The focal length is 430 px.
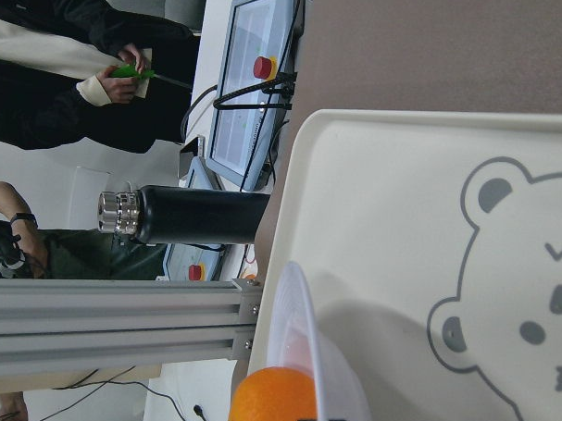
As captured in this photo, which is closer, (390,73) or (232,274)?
(390,73)

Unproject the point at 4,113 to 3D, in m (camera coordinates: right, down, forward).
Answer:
(-0.900, -0.316, 1.391)

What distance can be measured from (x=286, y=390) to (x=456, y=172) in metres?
0.136

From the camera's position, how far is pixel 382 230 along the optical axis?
0.851ft

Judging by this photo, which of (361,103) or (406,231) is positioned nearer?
(406,231)

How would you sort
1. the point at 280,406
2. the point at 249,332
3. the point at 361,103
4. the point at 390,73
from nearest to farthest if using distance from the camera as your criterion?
the point at 280,406, the point at 390,73, the point at 361,103, the point at 249,332

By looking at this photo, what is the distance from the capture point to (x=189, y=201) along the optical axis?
0.535 meters

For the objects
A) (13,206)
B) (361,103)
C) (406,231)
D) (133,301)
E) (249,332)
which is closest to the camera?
(406,231)

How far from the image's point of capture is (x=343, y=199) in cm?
29.5

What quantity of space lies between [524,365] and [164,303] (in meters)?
0.256

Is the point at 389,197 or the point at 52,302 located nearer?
the point at 389,197

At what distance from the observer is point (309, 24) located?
365 millimetres

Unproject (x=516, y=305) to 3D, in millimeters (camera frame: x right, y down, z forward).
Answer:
(101, 41, 183)

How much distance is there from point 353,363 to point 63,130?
1.483 meters

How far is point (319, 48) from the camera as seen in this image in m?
0.347

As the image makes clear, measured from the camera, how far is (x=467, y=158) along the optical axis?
0.695 ft

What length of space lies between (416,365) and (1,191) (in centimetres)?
155.7

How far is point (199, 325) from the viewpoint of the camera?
0.358 m

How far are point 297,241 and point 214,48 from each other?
0.726m

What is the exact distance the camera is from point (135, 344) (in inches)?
13.18

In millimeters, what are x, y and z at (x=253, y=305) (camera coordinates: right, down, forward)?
(-24, 84, 376)

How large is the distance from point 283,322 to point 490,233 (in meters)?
0.146

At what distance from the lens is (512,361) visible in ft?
0.597
